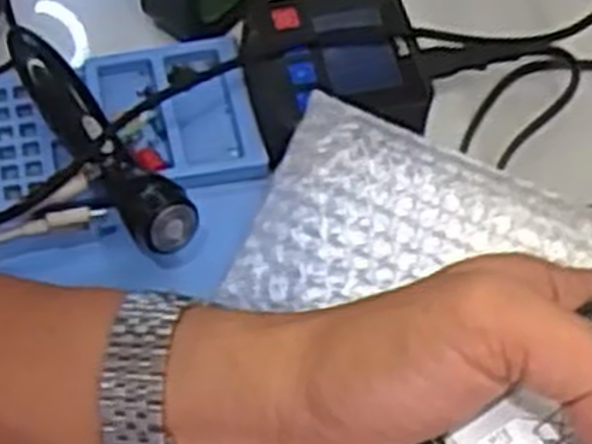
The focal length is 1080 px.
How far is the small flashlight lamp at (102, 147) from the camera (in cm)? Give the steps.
Endpoints: (13, 24), (184, 248)
True span ≈ 11.5 cm
Span in the image = √((184 − 13)² + (248 − 24)²) = 282 px
Distance from the camera = focal length × true span / span in the image = 1080 × 11.5 / 282 = 44.0 cm
